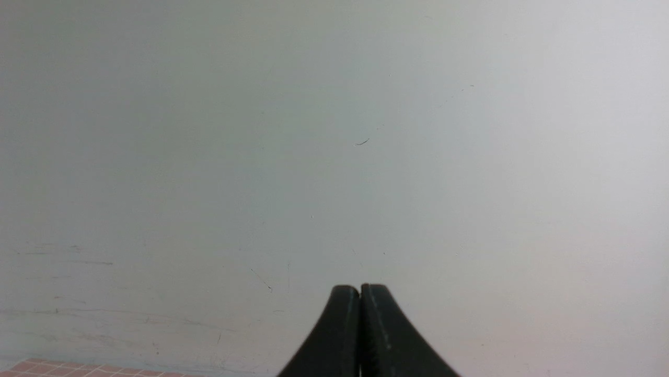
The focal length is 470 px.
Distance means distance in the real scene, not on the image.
The direct distance between point x=357, y=201 and point x=438, y=29 works out to 24.6 centimetres.
As the crow flies, point x=356, y=263 to point x=369, y=132 is 18.6 centimetres.
Looking through the camera, point x=364, y=274 is about 67.6 centimetres away.
Judging by eye, point x=356, y=263 is 67.3 centimetres from the camera.
Point x=120, y=215 has a depth from the camera of 67.7 centimetres.
